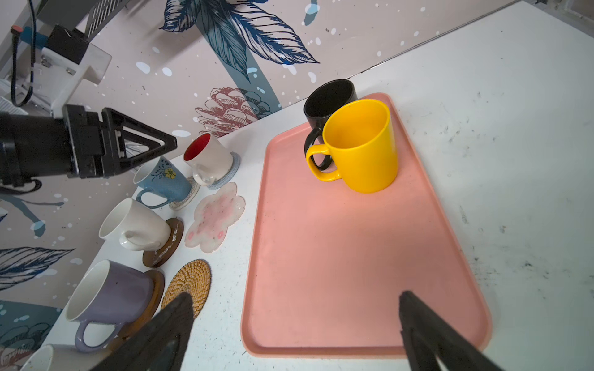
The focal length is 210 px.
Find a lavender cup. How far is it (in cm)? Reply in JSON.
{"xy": [110, 299], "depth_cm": 33.1}
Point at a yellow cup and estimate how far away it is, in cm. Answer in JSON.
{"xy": [357, 134], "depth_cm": 30.3}
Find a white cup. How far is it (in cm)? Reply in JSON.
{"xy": [133, 226], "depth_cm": 39.5}
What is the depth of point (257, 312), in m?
0.285
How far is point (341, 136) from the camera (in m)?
0.297
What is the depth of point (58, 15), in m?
0.332
